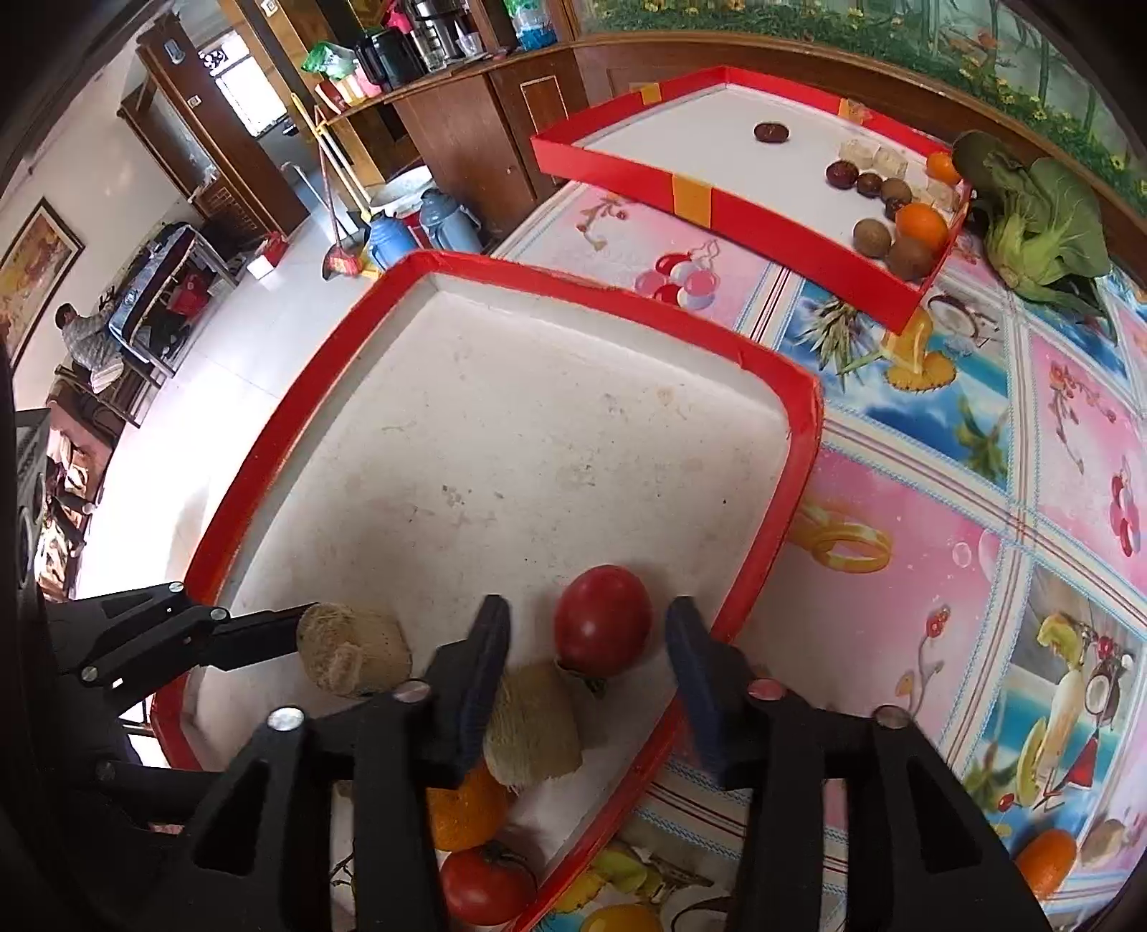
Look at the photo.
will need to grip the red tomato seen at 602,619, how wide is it 3.1 cm
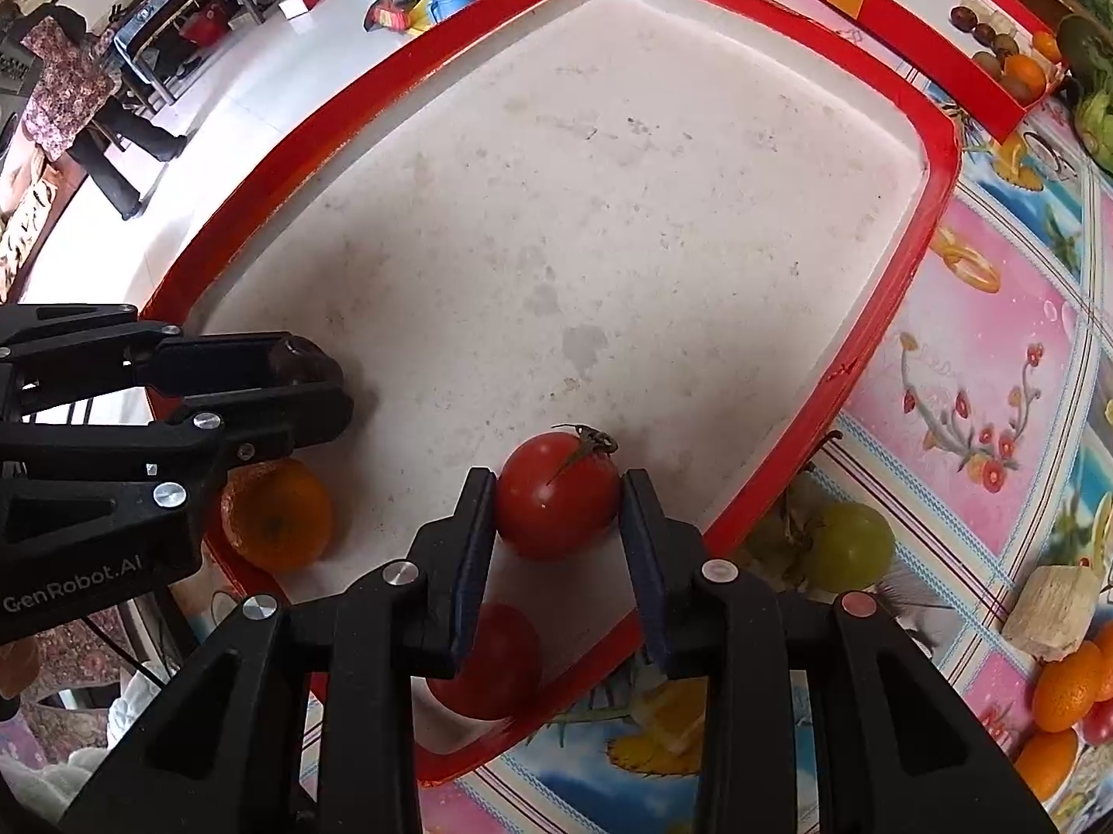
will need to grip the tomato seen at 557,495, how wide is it 2.9 cm
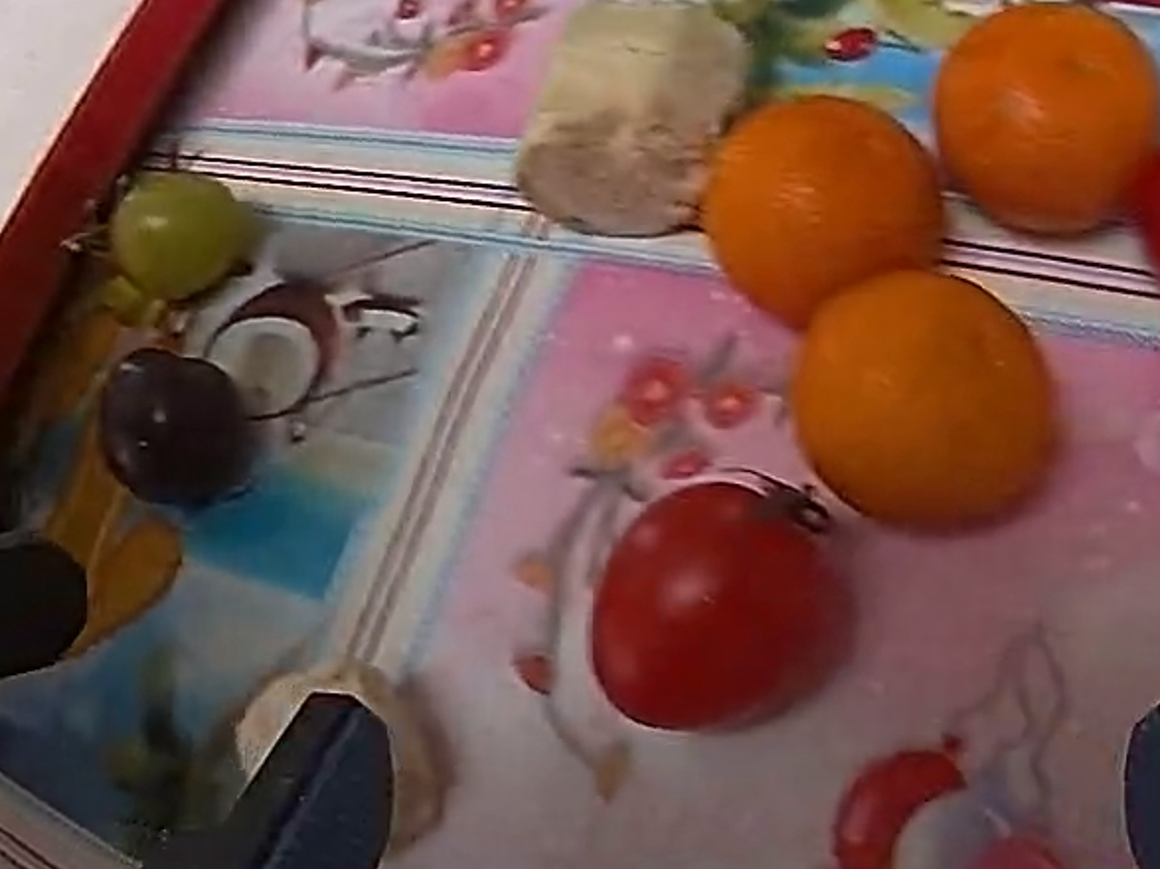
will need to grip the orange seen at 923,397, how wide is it 3.5 cm
